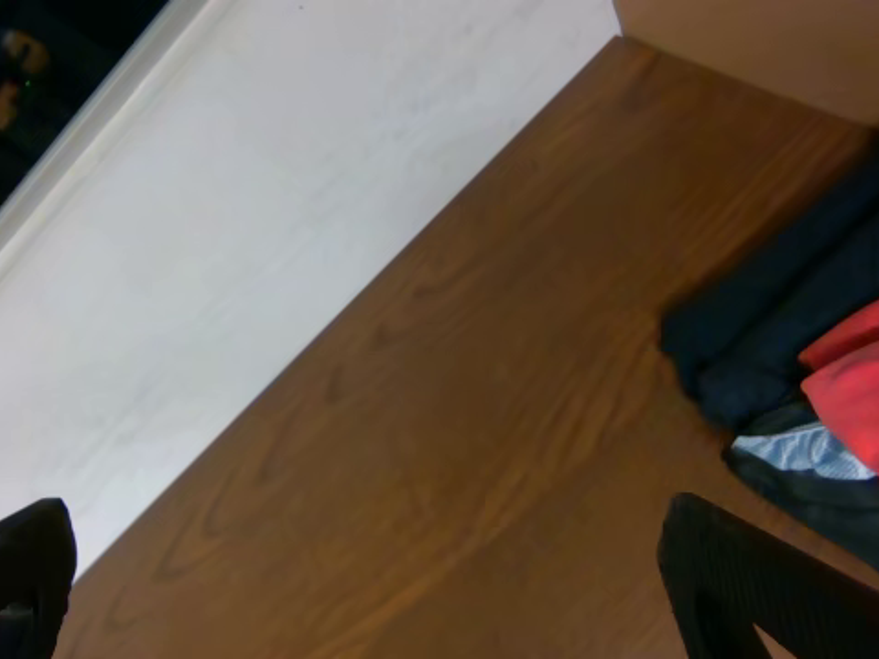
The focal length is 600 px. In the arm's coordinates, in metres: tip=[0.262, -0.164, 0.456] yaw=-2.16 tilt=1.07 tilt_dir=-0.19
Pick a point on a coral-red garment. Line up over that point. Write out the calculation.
Coral-red garment: pixel (878, 390)
Spot straight below the gripper: (735, 638)
Gap right in the picture ~ 0.119 m
Gap up in the picture ~ 0.123 m
Picture right, in the arm's axes = (cos(yaw), sin(yaw)) = (cos(-2.16), sin(-2.16)) = (-0.556, -0.831)
Picture up, in the arm's axes = (-sin(yaw), cos(yaw)) = (0.831, -0.556)
Move = gap right * picture right + gap up * picture up = 0.119 * (-0.556, -0.831) + 0.123 * (0.831, -0.556) = (0.036, -0.167) m
Target = tip + move = (0.262, -0.164) + (0.036, -0.167) = (0.298, -0.331) m
Distance to move = sqrt(0.036**2 + (-0.167)**2) = 0.171 m
Lined up before the move (within 0.02 m)? 0.171 >= 0.02, so no
